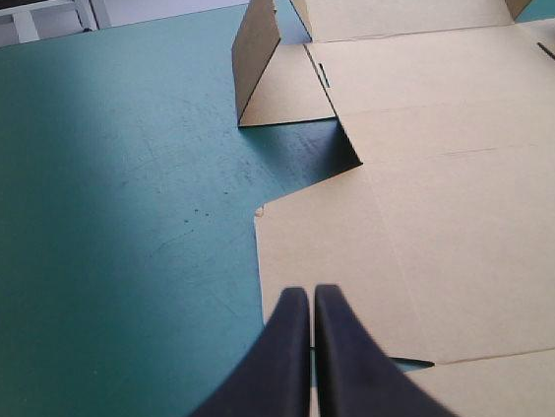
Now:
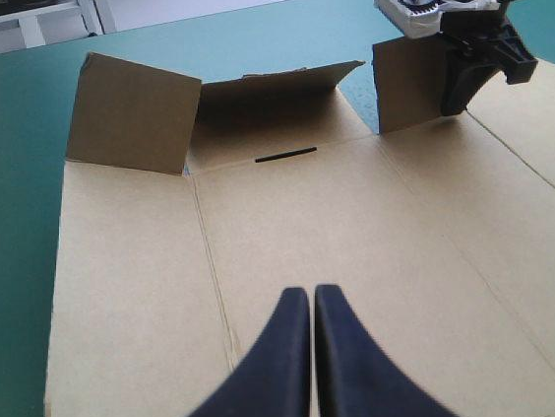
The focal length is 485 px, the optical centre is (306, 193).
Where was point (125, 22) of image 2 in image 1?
[118, 17]
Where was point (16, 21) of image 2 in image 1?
[9, 16]
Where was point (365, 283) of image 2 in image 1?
[363, 278]
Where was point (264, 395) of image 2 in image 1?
on the gripper
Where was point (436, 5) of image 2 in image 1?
moved
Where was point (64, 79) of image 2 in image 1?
[60, 74]
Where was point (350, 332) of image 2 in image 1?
on the gripper
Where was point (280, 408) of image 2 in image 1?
on the gripper
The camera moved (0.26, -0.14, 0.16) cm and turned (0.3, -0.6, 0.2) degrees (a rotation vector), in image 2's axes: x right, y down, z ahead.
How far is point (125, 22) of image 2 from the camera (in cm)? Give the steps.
Same point in image 1: (118, 17)
Lens distortion: small
Corrected for the turn = (118, 17) rotated by (-0.3, 0.6, -0.2) degrees = (124, 21)
Parallax in x = 124 - 125 = -1 px, too small to triangulate
Depth by eye ≈ 303.9 cm
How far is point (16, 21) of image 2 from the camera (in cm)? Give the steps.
Same point in image 1: (9, 16)
Lens distortion: small
Corrected for the turn = (9, 16) rotated by (-0.3, 0.6, -0.2) degrees = (16, 21)
Parallax in x = 16 - 16 = 0 px, too small to triangulate
Depth by eye ≈ 281.3 cm
